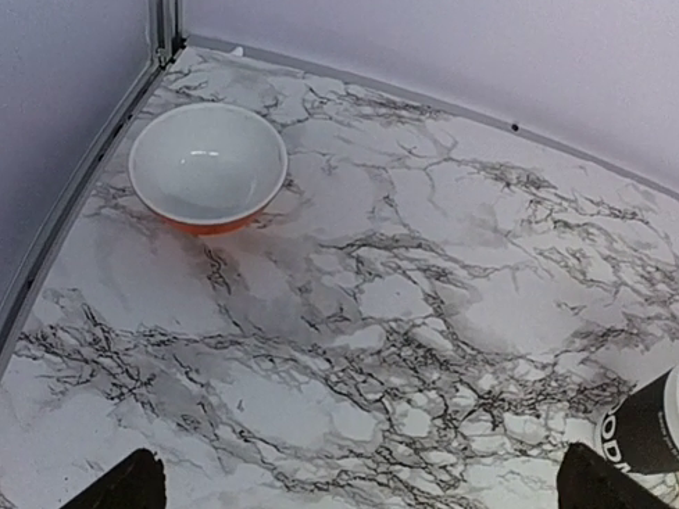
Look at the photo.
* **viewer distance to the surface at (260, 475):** 27.8cm.
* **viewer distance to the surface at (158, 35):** 47.8cm.
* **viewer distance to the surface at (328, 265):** 36.7cm.
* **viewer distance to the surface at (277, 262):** 36.0cm.
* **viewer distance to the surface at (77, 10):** 32.0cm.
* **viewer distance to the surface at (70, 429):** 26.3cm.
